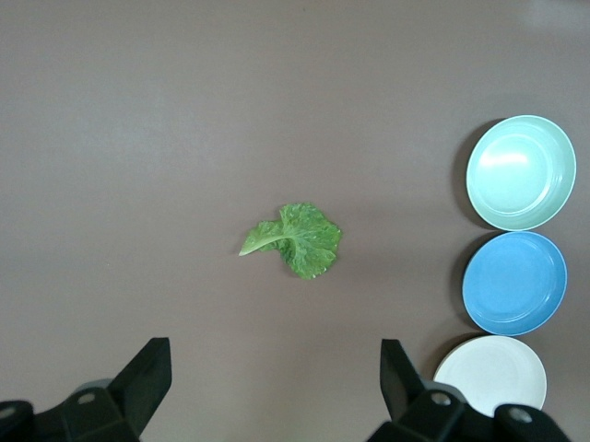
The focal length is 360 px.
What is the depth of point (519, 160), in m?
0.624
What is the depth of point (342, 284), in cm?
64.8
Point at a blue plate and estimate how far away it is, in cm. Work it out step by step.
Position in the image: (514, 281)
Opposite edges: (463, 284), (566, 284)
Size in the image = 566 - 463 = 103 px
Physical size ≈ 19.7 cm
Distance from the camera = focal length * physical size / size in the image = 360 * 19.7 / 103 = 68.9 cm
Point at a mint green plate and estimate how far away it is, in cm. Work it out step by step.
Position in the image: (521, 166)
Opposite edges: (521, 116), (521, 229)
Size in the image = 229 - 116 = 113 px
Physical size ≈ 19.5 cm
Distance from the camera = focal length * physical size / size in the image = 360 * 19.5 / 113 = 62.1 cm
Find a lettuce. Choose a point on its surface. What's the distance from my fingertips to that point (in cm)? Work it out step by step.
Where the fingertips would meet: pixel (275, 359), depth ≈ 16.4 cm
Lettuce: pixel (306, 239), depth ≈ 60.8 cm
Ahead = object depth - fingertip depth = 60.8 - 16.4 = 44.4 cm
Right of the fingertips ≈ 2.5 cm
Down from the fingertips ≈ -3.7 cm
Straight-line distance = sqrt(ahead^2 + right^2 + down^2) = sqrt(44.4^2 + 2.5^2 + (-3.7)^2) = 44.6 cm
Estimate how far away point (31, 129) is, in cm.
56.9
